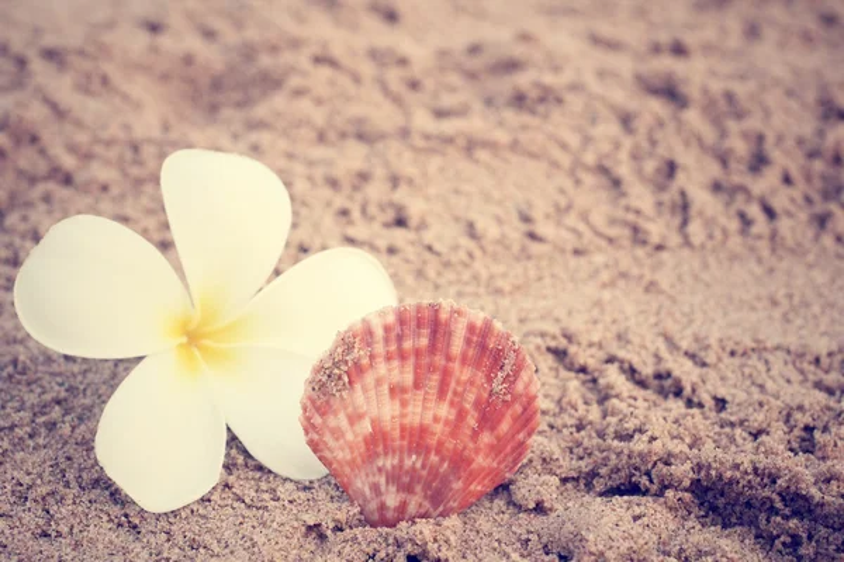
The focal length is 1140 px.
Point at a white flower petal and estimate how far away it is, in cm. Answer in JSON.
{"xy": [314, 302], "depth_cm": 23.1}
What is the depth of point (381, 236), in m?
0.297
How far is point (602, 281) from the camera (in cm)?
29.4
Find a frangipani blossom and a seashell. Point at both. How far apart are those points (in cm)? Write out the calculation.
Frangipani blossom: pixel (197, 326), depth ≈ 22.8 cm
Seashell: pixel (421, 409), depth ≈ 21.9 cm
Gap in the image plane ≈ 4.7 cm
Depth gap = 22.8 - 21.9 = 0.9 cm
Straight-line distance = sqrt(gap in the image plane^2 + depth gap^2) = sqrt(4.7^2 + 0.9^2) = 4.8 cm
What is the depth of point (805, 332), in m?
0.279
